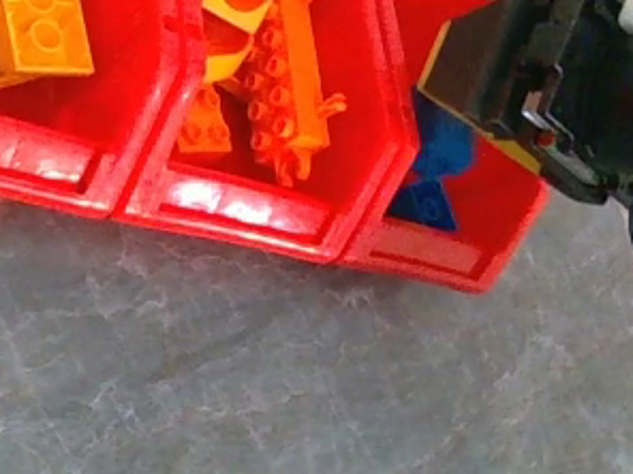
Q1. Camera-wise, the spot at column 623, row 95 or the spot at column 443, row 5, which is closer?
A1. spot at column 623, row 95

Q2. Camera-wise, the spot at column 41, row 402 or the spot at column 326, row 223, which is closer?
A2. spot at column 41, row 402

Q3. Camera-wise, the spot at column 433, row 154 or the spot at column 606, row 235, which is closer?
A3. spot at column 433, row 154

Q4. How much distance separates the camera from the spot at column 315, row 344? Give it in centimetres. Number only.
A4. 41.3

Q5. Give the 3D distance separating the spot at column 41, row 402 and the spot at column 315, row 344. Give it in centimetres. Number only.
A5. 15.0

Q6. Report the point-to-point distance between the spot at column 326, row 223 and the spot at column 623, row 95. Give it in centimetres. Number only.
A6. 13.3

